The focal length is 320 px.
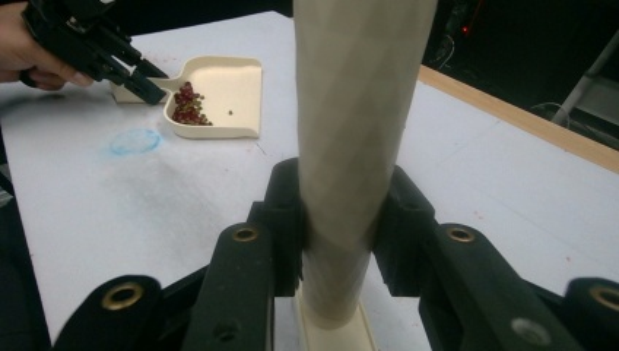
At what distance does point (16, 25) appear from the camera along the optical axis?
308mm

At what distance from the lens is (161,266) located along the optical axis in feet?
0.756

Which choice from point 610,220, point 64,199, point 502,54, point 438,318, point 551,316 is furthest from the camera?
point 502,54

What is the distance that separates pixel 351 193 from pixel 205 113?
33.9 centimetres

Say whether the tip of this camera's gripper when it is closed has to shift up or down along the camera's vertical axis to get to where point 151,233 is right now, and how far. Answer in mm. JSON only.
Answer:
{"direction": "down", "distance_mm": 39}

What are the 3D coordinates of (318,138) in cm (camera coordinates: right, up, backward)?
(0.2, 0.8, -6.9)

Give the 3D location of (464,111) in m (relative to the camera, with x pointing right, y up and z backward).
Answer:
(0.209, 0.085, -0.423)

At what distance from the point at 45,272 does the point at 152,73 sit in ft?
0.833

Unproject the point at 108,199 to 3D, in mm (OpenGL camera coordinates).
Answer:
(-173, -21, -272)

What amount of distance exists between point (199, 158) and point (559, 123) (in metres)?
1.661

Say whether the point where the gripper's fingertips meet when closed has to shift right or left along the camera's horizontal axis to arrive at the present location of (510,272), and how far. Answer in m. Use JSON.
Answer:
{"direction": "right", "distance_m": 0.029}

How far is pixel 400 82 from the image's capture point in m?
0.060

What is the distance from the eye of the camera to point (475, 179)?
0.324 meters

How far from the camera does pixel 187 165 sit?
311 millimetres

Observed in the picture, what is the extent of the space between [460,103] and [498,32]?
1617 millimetres

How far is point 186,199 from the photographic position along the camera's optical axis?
279mm

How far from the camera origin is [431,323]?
0.072 metres

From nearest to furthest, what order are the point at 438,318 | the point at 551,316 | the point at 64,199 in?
the point at 551,316 < the point at 438,318 < the point at 64,199

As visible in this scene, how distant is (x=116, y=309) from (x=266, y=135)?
31.0cm

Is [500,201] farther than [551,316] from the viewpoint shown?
Yes

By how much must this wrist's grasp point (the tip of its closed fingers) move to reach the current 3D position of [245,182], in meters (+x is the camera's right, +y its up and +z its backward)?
(-0.068, 0.000, -0.187)

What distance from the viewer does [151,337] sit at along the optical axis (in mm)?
54

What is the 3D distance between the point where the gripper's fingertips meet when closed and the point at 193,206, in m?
0.195

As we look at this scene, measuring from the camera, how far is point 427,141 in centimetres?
36.8

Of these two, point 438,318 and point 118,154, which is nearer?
point 438,318

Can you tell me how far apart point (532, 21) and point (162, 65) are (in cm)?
175.9

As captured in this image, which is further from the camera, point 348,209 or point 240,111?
point 240,111
